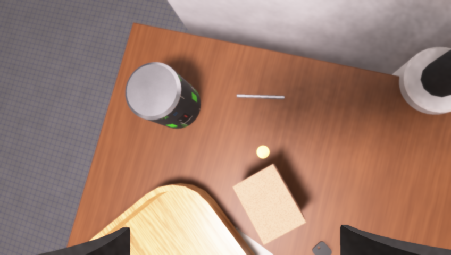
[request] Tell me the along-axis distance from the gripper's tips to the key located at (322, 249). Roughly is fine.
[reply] 0.30 meters
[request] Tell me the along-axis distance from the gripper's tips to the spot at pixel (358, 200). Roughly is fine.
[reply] 0.30 meters
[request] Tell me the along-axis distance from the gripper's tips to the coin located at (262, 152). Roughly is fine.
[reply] 0.33 meters
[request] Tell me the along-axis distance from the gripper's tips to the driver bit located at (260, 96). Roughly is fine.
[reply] 0.34 meters
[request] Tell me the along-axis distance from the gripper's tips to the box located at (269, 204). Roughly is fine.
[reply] 0.23 meters
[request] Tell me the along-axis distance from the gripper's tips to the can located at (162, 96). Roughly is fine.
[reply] 0.25 meters
